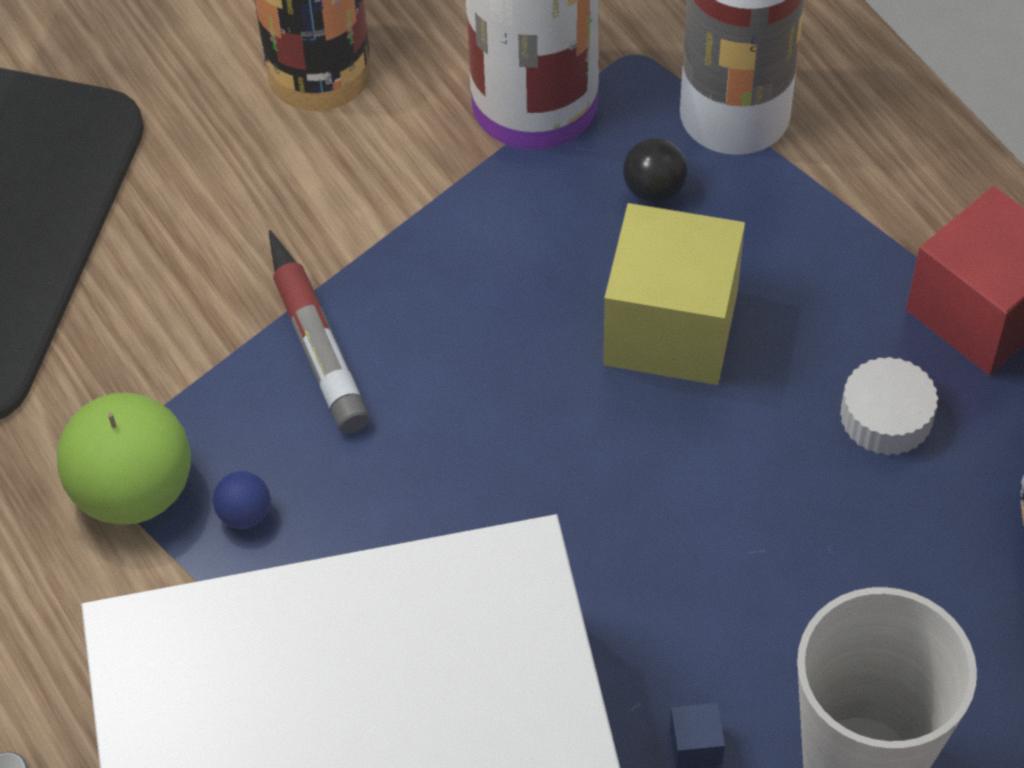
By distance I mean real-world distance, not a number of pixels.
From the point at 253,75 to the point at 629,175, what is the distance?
226 mm

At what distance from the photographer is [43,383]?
3.862ft

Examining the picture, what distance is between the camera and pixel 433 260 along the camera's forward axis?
47.77 inches

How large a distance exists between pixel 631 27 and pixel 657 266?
0.714 ft

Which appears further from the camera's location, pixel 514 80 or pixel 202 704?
pixel 514 80

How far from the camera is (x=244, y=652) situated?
3.257ft

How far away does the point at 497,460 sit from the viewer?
1.146 m

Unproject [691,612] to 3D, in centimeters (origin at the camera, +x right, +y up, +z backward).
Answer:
(8.5, -10.8, -109.7)

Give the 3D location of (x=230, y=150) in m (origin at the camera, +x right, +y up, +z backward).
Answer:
(-0.153, 0.126, -1.258)

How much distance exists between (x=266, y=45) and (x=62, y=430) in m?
0.240

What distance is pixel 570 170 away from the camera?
1.244m

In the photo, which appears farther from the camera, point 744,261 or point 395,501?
point 744,261

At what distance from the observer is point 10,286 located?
119.9 centimetres

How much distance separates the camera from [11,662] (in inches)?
42.97

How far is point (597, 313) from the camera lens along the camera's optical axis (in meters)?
1.193

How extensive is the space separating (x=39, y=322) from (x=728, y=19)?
382 mm

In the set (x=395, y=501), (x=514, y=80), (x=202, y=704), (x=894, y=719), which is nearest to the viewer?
(x=202, y=704)
